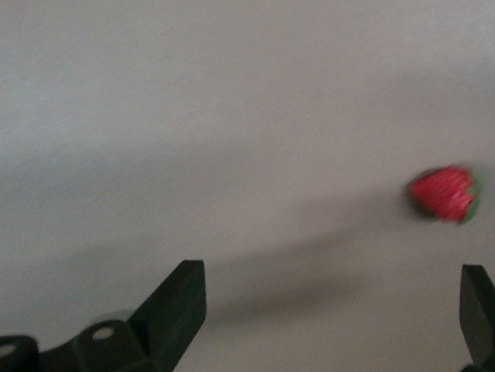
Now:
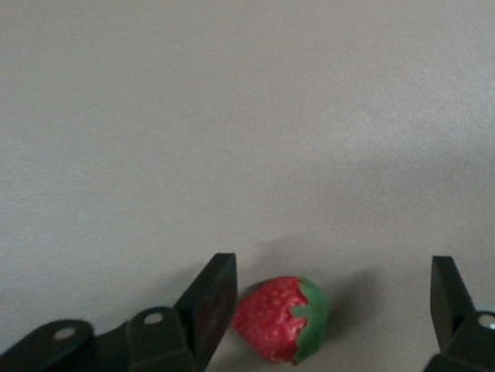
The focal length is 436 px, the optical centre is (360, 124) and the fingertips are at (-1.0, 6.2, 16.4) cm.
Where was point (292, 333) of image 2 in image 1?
[464, 204]
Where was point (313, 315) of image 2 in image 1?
[476, 194]
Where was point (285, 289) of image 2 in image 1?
[457, 176]
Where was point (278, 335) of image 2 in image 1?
[453, 205]
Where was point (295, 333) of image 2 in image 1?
[466, 204]
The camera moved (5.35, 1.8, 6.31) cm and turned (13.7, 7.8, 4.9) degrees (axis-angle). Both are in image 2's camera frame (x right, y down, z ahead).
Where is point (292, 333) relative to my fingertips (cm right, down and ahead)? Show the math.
Match in image 1: (464, 204)
Lens distortion: small
Without the rotation = (464, 204) rotated by (-13.7, -7.8, -4.9) degrees = (419, 308)
Shift in x = 419 - 292 = 127 px
Pixels from centre = 419 - 360 = 59 px
Depth = (focal length * move right - pixels from centre * move ahead) / shift = (436 * 5.35 - 59 * 6.31) / 127 = (2332.6 - 372.29) / 127 = 1960.31 / 127 = 15.4 cm
Right of the camera = (x - centre x) * depth / focal length = (292 - 360) * 15.4 / 436 = -2.4 cm
Down from the camera = (y - centre y) * depth / focal length = (333 - 124) * 15.4 / 436 = 7.4 cm
From the fingertips = (right, down, depth) - fingertips = (-2.4, 7.4, 15.4) - (-1.0, 6.2, 16.4) = (-1.4, 1.2, -1.0) cm
Between the fingers? maybe
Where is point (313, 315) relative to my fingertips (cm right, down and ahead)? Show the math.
Match in image 1: (476, 194)
Lens distortion: small
Without the rotation = (476, 194) rotated by (-13.7, -7.8, -4.9) degrees = (430, 295)
Shift in x = 430 - 313 = 117 px
Pixels from centre = 430 - 360 = 70 px
Depth = (focal length * move right - pixels from centre * move ahead) / shift = (436 * 5.35 - 70 * 6.31) / 117 = (2332.6 - 441.7) / 117 = 1890.9 / 117 = 16.2 cm
Right of the camera = (x - centre x) * depth / focal length = (313 - 360) * 16.2 / 436 = -1.7 cm
Down from the camera = (y - centre y) * depth / focal length = (315 - 124) * 16.2 / 436 = 7.1 cm
From the fingertips = (right, down, depth) - fingertips = (-1.7, 7.1, 16.2) - (-1.0, 6.2, 16.4) = (-0.7, 0.9, -0.2) cm
Between the fingers? yes
